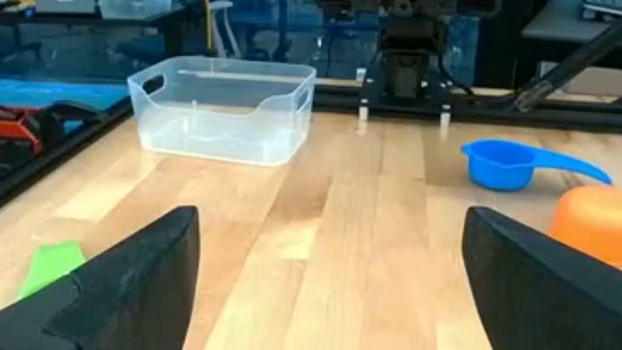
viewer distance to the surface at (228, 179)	22.2 inches
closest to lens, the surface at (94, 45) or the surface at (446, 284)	the surface at (446, 284)
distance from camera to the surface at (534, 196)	21.7 inches
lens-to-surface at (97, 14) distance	77.2 inches
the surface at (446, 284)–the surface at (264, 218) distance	6.5 inches
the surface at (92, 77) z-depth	131.7 inches
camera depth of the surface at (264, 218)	19.5 inches
